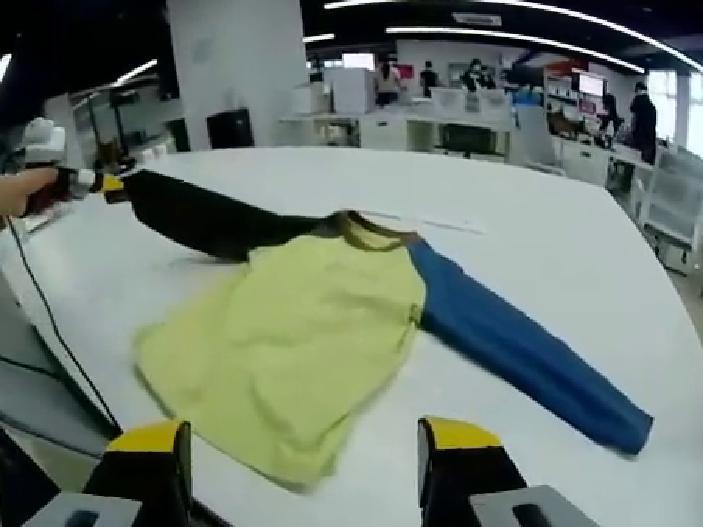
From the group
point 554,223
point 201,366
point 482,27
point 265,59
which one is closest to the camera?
point 201,366

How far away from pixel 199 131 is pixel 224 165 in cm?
242.5

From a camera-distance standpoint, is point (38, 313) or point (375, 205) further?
point (375, 205)

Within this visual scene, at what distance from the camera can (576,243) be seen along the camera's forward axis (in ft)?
1.793

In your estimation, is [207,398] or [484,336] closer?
[207,398]

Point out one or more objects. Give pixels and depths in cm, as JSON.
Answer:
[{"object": "big white round table", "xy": [540, 235], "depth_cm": 57.4}, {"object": "black sleeve", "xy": [215, 221], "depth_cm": 48.7}, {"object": "blue sleeve", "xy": [526, 352], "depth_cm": 31.8}]

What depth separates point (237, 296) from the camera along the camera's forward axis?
0.421 metres

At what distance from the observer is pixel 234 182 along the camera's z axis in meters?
0.928

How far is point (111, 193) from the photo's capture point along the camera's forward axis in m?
0.410

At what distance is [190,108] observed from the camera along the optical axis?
115.76 inches

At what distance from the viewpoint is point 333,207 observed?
70.2 centimetres

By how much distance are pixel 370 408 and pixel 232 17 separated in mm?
3399

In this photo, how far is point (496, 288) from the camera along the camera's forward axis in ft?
1.420

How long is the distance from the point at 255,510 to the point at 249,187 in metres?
0.822

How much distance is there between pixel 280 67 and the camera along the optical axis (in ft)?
9.635

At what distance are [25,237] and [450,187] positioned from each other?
1.391 metres

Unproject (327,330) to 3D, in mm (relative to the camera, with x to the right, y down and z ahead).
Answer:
(-27, 76, 366)

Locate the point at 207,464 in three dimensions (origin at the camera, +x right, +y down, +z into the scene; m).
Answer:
(-0.115, 0.169, 0.219)
